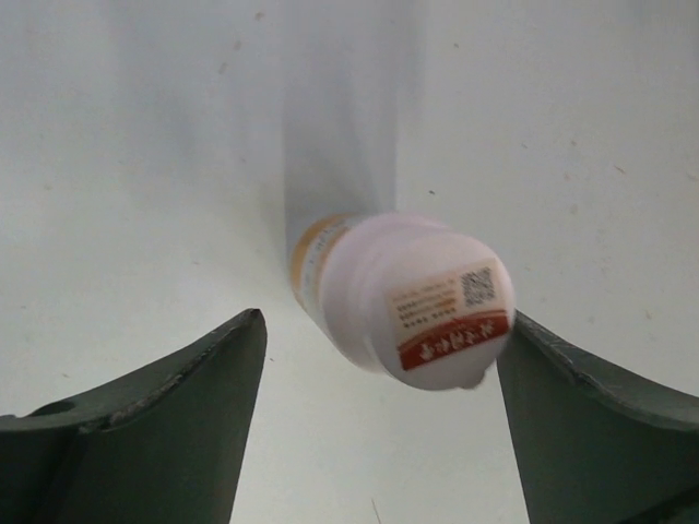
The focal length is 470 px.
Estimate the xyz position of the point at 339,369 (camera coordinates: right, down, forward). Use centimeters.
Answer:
(-0.4, 4.9, 21.7)

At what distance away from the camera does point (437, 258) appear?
0.113 m

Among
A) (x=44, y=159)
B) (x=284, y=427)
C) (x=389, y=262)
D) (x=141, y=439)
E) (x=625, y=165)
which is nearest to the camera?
(x=141, y=439)

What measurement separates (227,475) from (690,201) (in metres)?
0.293

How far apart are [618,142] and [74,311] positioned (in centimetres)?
27.5

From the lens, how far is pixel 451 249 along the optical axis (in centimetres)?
11.5

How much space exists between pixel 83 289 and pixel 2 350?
0.035 metres

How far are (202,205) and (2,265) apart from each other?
0.073 m

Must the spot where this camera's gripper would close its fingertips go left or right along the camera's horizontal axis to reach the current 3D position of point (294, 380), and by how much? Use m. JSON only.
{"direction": "left", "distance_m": 0.034}

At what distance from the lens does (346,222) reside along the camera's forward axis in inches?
7.16

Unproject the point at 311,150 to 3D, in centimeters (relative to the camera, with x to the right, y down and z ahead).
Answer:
(-1.6, -4.9, 20.6)

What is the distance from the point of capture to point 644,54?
0.816 ft

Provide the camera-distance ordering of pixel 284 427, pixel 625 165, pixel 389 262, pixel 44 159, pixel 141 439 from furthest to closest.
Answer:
pixel 625 165, pixel 284 427, pixel 44 159, pixel 389 262, pixel 141 439

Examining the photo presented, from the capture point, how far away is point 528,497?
113 mm

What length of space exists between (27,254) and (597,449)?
0.196 metres

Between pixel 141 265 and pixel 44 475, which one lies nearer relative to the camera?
pixel 44 475

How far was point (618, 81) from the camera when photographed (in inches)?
9.67

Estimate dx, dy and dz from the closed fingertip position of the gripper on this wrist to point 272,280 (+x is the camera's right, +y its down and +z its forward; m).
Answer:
(-0.042, -0.011, 0.057)

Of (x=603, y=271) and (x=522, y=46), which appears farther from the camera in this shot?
(x=603, y=271)

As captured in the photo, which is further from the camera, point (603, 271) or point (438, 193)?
point (603, 271)

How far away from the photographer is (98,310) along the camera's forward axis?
0.190 m

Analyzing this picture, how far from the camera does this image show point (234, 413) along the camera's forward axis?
0.396 feet

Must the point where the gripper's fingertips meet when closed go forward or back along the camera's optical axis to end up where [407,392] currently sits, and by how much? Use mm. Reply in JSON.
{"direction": "forward", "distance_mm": 79}

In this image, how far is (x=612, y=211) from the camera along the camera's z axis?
25.1cm

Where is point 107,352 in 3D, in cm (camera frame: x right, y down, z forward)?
(-9.5, 3.6, 19.2)

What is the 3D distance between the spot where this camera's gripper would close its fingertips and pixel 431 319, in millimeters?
39

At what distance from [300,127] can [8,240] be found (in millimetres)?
118
